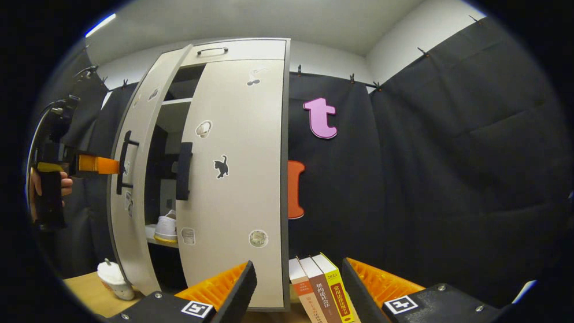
> Can you tell how far point column 415, row 111 is from the camera (metres)?
0.799
> For point column 410, row 52 and point column 440, row 181, which is farther from the camera?
point column 410, row 52
> Quick sanity check: point column 321, row 280 more than 0.3 metres out from the camera?
yes
> depth of point column 182, row 164
Report lengths in metres.
0.367
> How far does the camera sit from point column 241, row 244 (metres)?
0.382
> distance point column 241, row 244 and point column 337, row 248
Report lengths in metres.
0.649
> What distance is point column 337, row 248 from the camera at (metres)?
0.830
> Distance, point column 182, row 164 to point column 410, row 52 (metres)?
2.002
